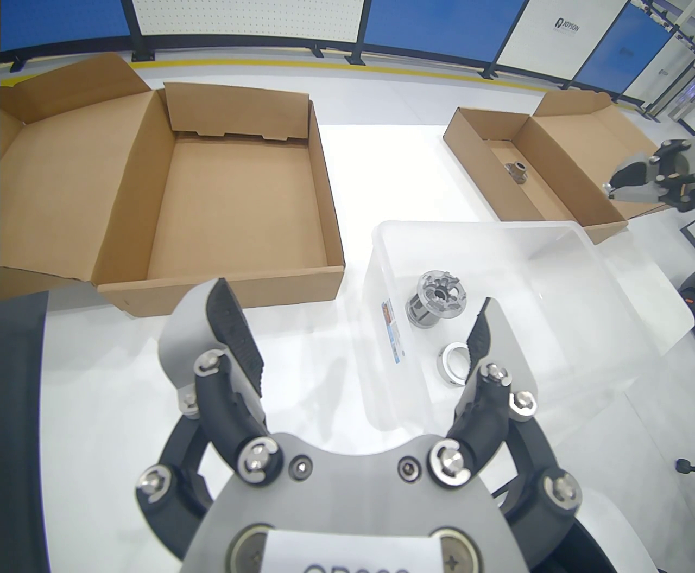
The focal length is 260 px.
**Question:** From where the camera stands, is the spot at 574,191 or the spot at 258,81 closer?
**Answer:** spot at 574,191

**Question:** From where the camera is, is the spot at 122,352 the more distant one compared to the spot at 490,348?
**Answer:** Yes

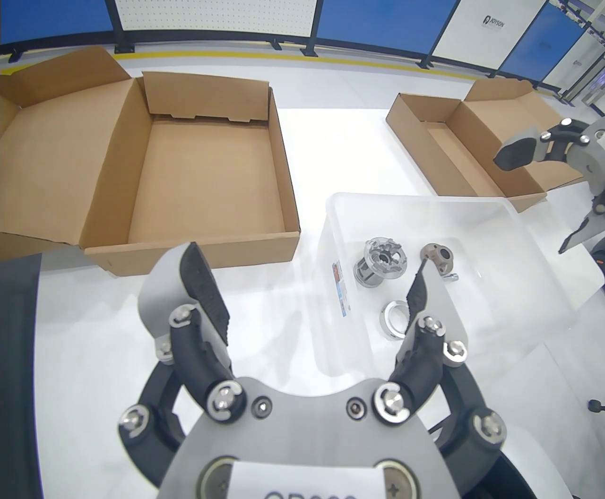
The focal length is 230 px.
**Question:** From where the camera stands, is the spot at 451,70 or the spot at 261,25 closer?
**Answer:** spot at 261,25

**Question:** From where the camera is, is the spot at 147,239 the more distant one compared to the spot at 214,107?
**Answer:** No

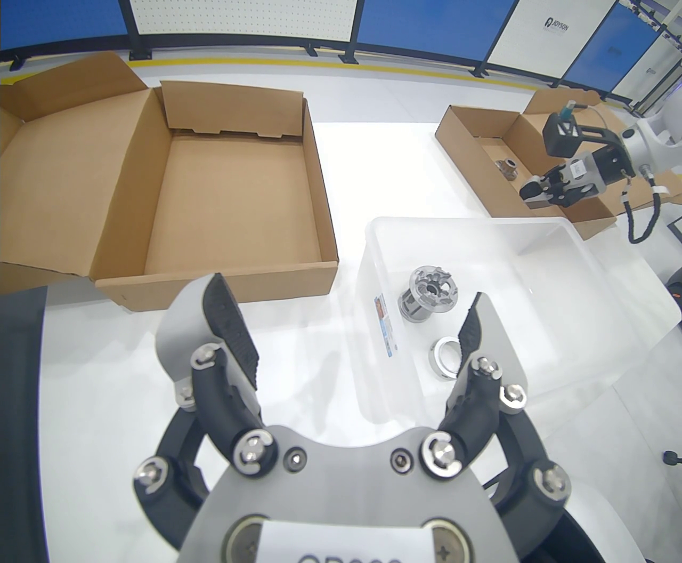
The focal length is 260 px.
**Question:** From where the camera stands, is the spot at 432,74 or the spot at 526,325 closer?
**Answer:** spot at 526,325

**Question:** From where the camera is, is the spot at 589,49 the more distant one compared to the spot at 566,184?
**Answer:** Yes

